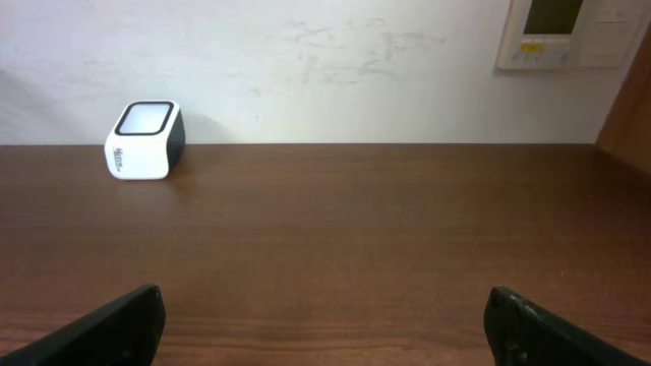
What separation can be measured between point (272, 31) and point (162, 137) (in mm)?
247

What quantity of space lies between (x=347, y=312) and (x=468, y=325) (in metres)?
0.105

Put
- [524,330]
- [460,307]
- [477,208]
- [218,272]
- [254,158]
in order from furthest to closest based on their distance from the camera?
1. [254,158]
2. [477,208]
3. [218,272]
4. [460,307]
5. [524,330]

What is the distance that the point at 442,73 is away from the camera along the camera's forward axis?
0.583 m

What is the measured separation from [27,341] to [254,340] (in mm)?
183

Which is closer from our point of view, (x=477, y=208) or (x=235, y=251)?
(x=235, y=251)

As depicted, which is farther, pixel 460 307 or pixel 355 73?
pixel 355 73

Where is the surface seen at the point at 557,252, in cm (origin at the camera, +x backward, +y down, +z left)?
(-36.8, 8.0, -26.5)

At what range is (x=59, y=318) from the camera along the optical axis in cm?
28.4

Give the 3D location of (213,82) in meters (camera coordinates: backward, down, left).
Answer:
(-0.579, -0.174, 0.193)

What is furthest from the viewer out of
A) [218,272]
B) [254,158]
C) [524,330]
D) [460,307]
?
[254,158]

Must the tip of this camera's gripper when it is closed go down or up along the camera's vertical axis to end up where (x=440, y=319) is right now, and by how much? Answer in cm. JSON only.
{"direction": "down", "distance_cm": 8.7}

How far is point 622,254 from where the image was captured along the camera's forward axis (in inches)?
14.44

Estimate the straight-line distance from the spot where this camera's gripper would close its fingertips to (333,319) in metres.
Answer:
0.211

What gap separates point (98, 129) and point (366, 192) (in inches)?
20.17

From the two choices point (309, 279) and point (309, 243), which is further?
point (309, 243)

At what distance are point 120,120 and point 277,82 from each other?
261 millimetres

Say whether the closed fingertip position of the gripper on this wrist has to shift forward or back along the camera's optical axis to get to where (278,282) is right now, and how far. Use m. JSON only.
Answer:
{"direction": "forward", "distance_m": 0.229}

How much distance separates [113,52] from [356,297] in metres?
0.557

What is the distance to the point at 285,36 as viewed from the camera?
0.548 meters

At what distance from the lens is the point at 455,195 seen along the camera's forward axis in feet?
1.550

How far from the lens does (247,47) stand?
0.554 metres

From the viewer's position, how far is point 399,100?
60.3cm

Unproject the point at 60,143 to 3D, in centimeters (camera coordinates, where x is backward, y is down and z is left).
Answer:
(-61.7, -7.2, 49.5)

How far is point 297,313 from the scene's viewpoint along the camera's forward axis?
292 mm

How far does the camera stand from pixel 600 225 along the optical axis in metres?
0.414

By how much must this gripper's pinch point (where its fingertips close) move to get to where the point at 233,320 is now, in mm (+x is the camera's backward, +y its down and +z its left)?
(-190, 86, 77)
